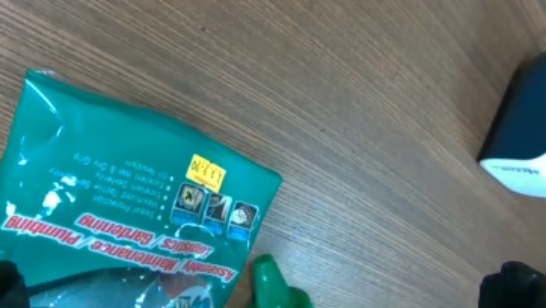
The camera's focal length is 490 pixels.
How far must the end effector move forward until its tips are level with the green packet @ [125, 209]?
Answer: 4.2in ahead.
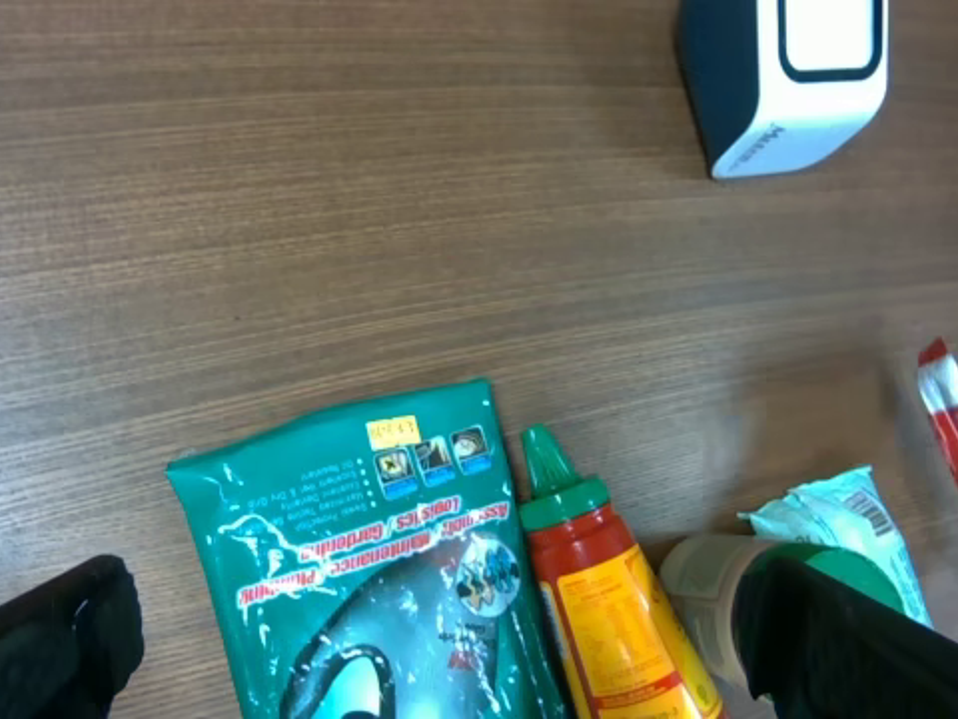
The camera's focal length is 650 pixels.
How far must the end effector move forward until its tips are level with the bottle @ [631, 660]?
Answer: 4.2in ahead.
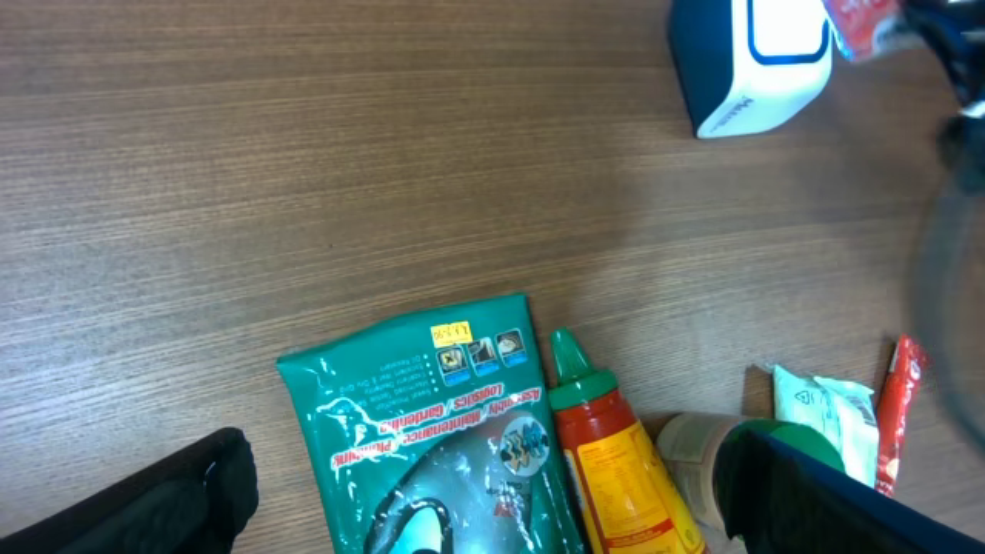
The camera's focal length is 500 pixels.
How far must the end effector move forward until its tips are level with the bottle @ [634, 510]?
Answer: 4.2in ahead.
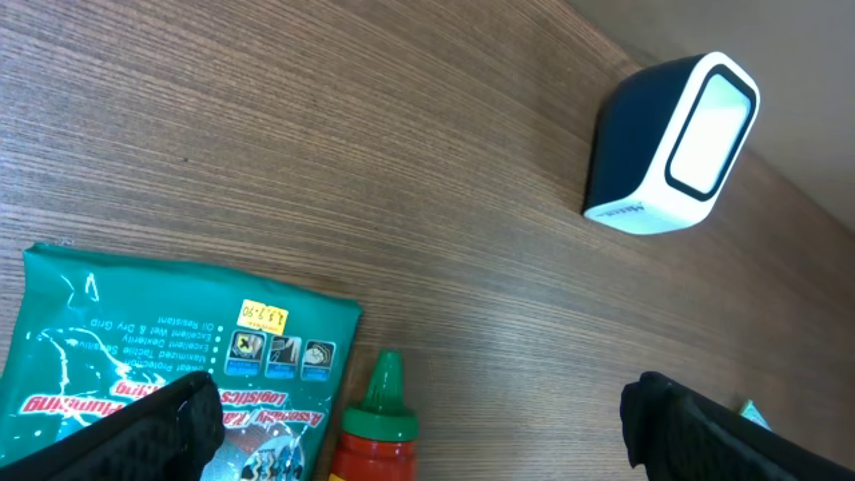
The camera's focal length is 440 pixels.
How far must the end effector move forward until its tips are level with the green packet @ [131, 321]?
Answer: 2.9in ahead.
